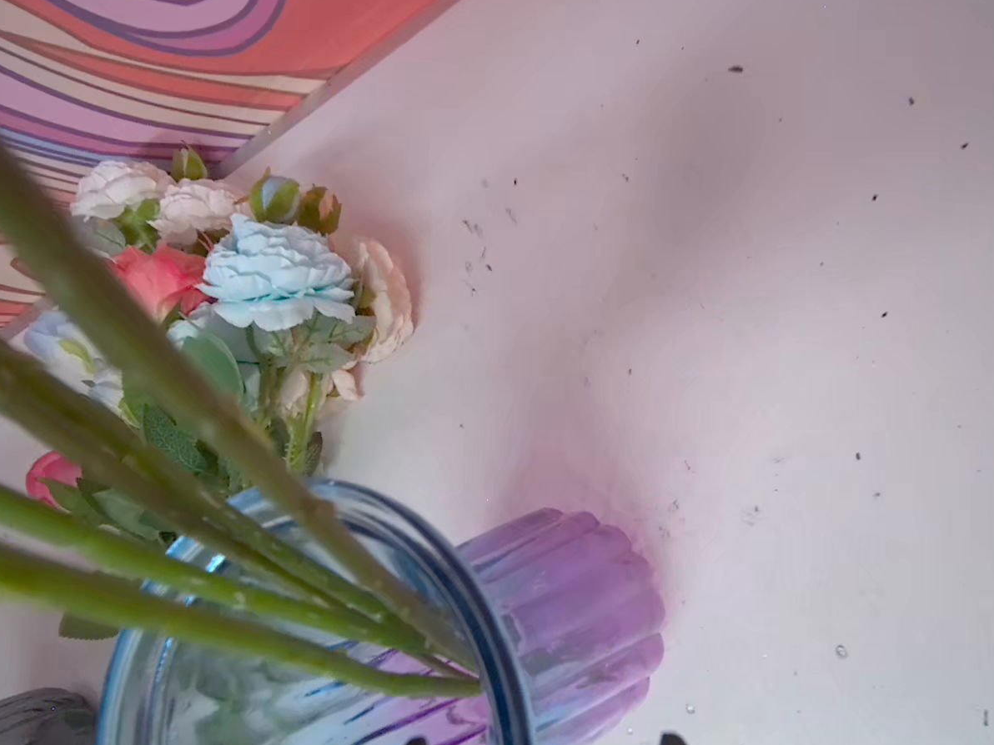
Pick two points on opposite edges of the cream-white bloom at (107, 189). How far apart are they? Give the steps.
Real span: about 6.6 cm
Edge pixels: (71, 206), (157, 167)
Span in the image = sqrt((157 - 71)^2 + (206 - 167)^2) = 94 px
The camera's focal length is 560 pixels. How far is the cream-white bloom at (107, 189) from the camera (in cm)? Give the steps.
Distance from the camera = focal length * real span / span in the image = 560 * 6.6 / 94 = 39.3 cm
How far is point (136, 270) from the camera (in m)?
0.32
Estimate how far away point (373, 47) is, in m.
0.43
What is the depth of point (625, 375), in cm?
32.0
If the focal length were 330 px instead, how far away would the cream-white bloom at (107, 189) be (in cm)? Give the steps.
Distance from the camera = focal length * real span / span in the image = 330 * 6.6 / 94 = 23.2 cm
